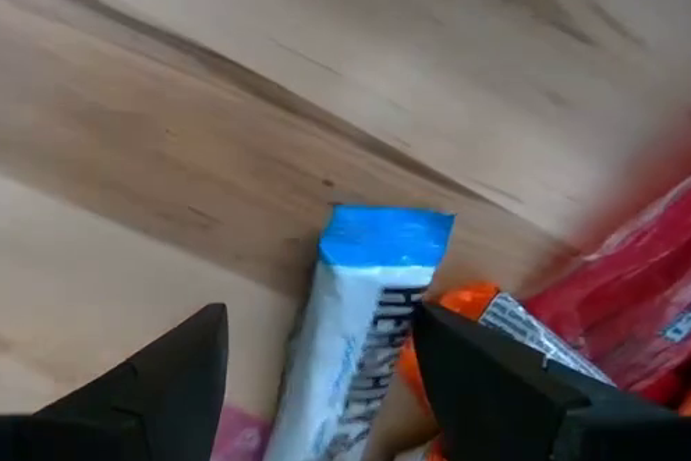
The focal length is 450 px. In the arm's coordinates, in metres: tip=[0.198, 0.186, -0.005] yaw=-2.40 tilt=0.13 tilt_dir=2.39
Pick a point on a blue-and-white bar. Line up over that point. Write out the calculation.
Blue-and-white bar: pixel (354, 340)
Spot straight below the gripper: (329, 320)
Offset right in the picture ≈ 0.005 m
Offset up in the picture ≈ -0.002 m
Picture right, in the arm's axes = (cos(yaw), sin(yaw)) = (cos(-2.40), sin(-2.40)) = (-0.737, -0.675)
Picture up, in the arm's axes = (-sin(yaw), cos(yaw)) = (0.675, -0.737)
Move = offset right * picture right + offset up * picture up = 0.005 * (-0.737, -0.675) + (-0.002) * (0.675, -0.737) = (-0.005, -0.002) m
Goal = tip + move = (0.198, 0.186) + (-0.005, -0.002) = (0.193, 0.184) m
Distance to move = sqrt((-0.005)^2 + (-0.002)^2) = 0.005 m
Lined up before the move (within 0.02 m)? 0.005 < 0.02, so yes
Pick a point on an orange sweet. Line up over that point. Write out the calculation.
Orange sweet: pixel (470, 300)
Spot straight below the gripper: (329, 320)
Offset right in the picture ≈ 0.035 m
Offset up in the picture ≈ 0.002 m
Picture right, in the arm's axes = (cos(yaw), sin(yaw)) = (cos(-2.40), sin(-2.40)) = (-0.737, -0.675)
Picture up, in the arm's axes = (-sin(yaw), cos(yaw)) = (0.675, -0.737)
Move = offset right * picture right + offset up * picture up = 0.035 * (-0.737, -0.675) + 0.002 * (0.675, -0.737) = (-0.024, -0.025) m
Goal = tip + move = (0.198, 0.186) + (-0.024, -0.025) = (0.174, 0.161) m
Distance to move = sqrt((-0.024)^2 + (-0.025)^2) = 0.035 m
Lined up before the move (within 0.02 m)? 0.035 >= 0.02, so no
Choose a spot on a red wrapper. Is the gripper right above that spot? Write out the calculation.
Red wrapper: pixel (638, 272)
Spot straight below the gripper: (329, 320)
Offset right in the picture ≈ 0.075 m
Offset up in the picture ≈ 0.010 m
Picture right, in the arm's axes = (cos(yaw), sin(yaw)) = (cos(-2.40), sin(-2.40)) = (-0.737, -0.675)
Picture up, in the arm's axes = (-sin(yaw), cos(yaw)) = (0.675, -0.737)
Move = offset right * picture right + offset up * picture up = 0.075 * (-0.737, -0.675) + 0.010 * (0.675, -0.737) = (-0.049, -0.058) m
Goal = tip + move = (0.198, 0.186) + (-0.049, -0.058) = (0.149, 0.128) m
Distance to move = sqrt((-0.049)^2 + (-0.058)^2) = 0.076 m
Lined up (within 0.02 m)? 0.076 >= 0.02, so no
